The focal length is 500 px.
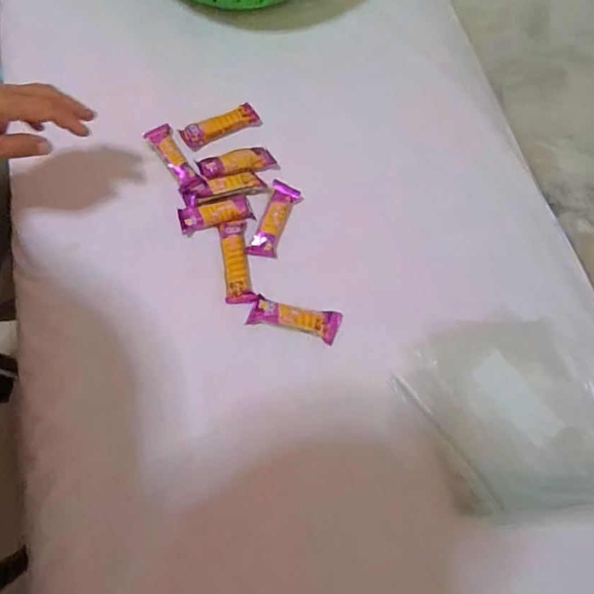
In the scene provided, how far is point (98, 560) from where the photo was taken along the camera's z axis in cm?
45.0

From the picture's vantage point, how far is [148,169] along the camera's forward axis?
0.547 metres

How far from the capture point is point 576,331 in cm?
56.9

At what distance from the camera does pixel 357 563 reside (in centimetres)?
47.9

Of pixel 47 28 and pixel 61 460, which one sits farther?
pixel 47 28

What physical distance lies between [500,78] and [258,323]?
44.2 cm

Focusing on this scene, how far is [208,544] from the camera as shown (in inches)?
18.67

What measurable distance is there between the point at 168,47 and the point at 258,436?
19.47 inches

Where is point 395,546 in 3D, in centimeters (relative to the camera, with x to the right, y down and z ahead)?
(7.6, 20.5, 48.3)

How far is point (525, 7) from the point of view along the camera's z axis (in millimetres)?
585

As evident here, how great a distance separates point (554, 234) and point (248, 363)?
36.7 cm

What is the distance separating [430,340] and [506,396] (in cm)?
8.1

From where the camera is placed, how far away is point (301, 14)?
0.629m

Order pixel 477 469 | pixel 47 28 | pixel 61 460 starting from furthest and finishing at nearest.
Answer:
pixel 47 28 → pixel 477 469 → pixel 61 460

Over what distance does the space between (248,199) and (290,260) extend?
0.082 metres

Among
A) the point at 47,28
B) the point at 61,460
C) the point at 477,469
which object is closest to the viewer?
the point at 61,460

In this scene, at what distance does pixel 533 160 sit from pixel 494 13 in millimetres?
187

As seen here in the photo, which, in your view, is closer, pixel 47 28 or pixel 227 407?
pixel 227 407

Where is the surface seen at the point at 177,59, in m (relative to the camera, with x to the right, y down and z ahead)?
(-0.159, -0.318, 0.613)

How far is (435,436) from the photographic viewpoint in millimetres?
517

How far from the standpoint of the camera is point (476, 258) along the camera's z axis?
57.5 cm

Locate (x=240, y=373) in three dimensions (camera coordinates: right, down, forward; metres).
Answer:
(-0.061, 0.073, 0.515)
